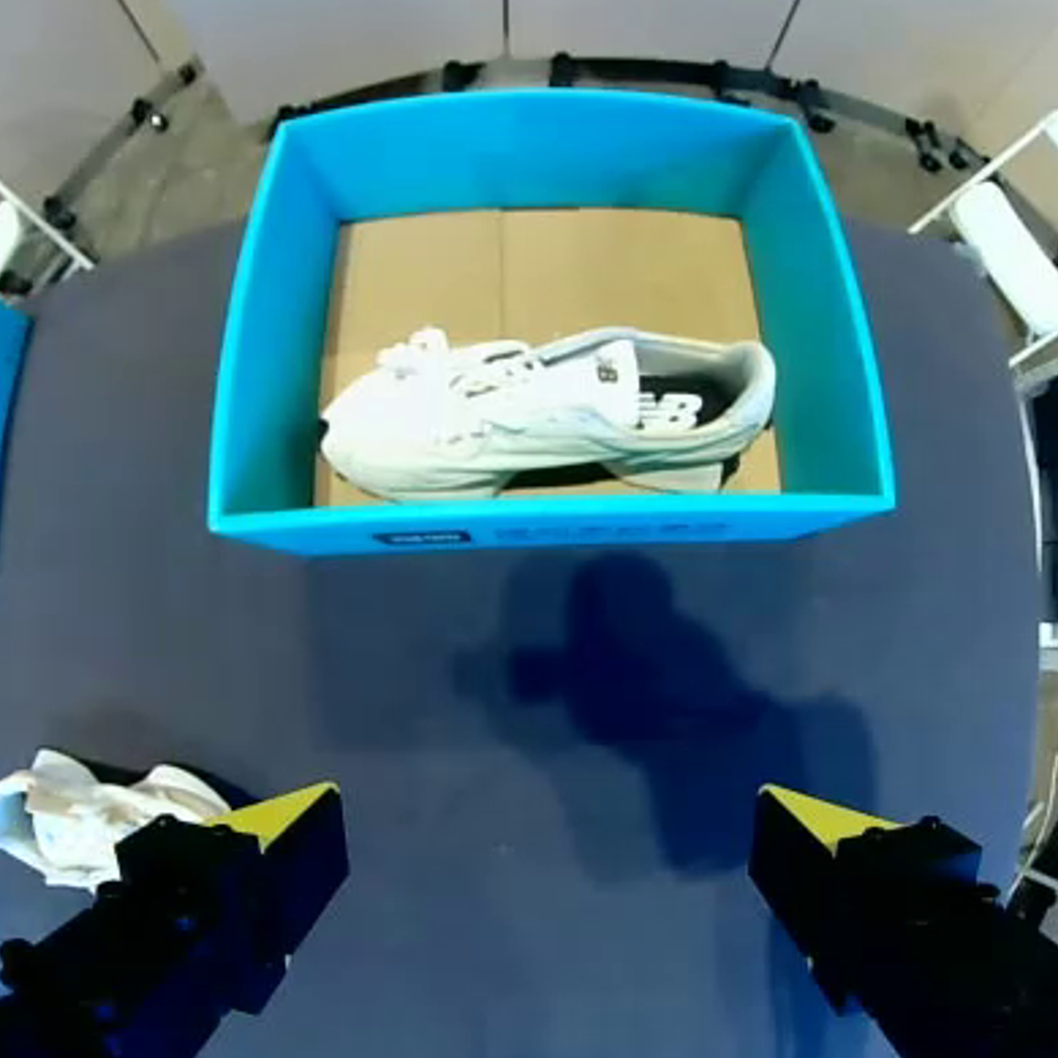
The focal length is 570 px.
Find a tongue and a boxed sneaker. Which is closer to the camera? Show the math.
Tongue: at (602, 379), depth ≈ 30.4 cm
Boxed sneaker: at (493, 216), depth ≈ 41.1 cm
Comparison: 30.4 < 41.1
Answer: tongue
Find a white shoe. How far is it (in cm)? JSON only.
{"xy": [444, 422], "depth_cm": 31.9}
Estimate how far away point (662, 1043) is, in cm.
39.2
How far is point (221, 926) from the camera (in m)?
0.062
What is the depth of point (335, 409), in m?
0.341
